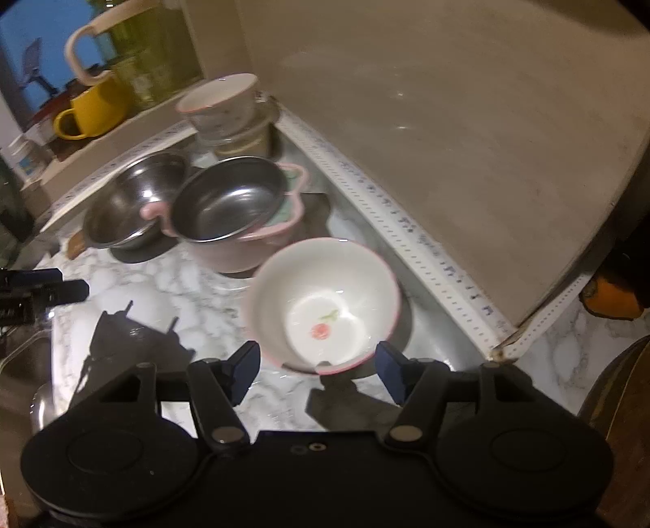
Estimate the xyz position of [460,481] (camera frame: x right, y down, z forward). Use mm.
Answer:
(25, 36, 40)

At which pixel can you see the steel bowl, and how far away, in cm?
(134,203), 40.3 cm

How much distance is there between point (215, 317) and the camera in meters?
0.290

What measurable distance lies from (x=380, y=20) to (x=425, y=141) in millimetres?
84

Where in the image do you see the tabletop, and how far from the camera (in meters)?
(162, 292), 0.315 meters

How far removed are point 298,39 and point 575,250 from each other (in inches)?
11.34

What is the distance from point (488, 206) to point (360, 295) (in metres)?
0.137

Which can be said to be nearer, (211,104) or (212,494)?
(212,494)

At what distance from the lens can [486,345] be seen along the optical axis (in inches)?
7.30

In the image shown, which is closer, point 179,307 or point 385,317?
point 385,317

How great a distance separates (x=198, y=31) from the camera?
0.995 ft

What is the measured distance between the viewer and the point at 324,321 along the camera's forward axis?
273mm

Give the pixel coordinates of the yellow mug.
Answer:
(93,109)

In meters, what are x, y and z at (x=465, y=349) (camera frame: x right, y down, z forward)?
(0.114, 0.057, 0.211)

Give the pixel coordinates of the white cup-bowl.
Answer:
[325,300]

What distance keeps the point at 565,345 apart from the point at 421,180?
0.728ft

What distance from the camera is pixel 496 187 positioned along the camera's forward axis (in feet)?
0.441

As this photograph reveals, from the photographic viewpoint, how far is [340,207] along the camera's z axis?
0.330 metres

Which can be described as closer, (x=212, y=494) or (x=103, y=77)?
(x=212, y=494)

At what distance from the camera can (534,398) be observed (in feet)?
0.203

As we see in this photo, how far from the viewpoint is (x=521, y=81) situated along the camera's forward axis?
8.4 centimetres

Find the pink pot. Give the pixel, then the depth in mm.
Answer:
(235,215), 318 mm
